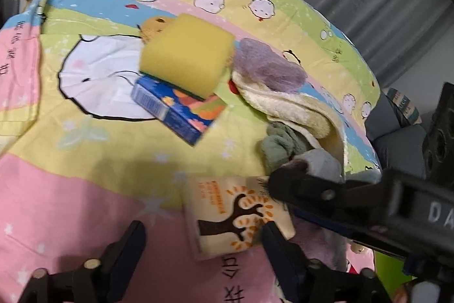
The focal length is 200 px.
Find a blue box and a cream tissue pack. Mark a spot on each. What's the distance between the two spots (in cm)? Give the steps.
Blue box: pixel (177, 113), depth ≈ 14.7 cm
Cream tissue pack: pixel (232, 217), depth ≈ 12.1 cm
Offset across the image ≈ 8.3 cm
Depth offset = 14.7 - 12.1 = 2.6 cm
Straight-line distance = √(offset across the image² + depth offset²) = √(8.3² + 2.6²) = 8.7 cm
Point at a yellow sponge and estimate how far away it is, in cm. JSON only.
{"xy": [187, 51], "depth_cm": 13.2}
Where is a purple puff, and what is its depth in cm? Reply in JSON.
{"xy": [268, 64], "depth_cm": 19.7}
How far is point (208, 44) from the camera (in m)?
0.145
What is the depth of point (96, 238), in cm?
10.0
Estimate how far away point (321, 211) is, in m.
0.082
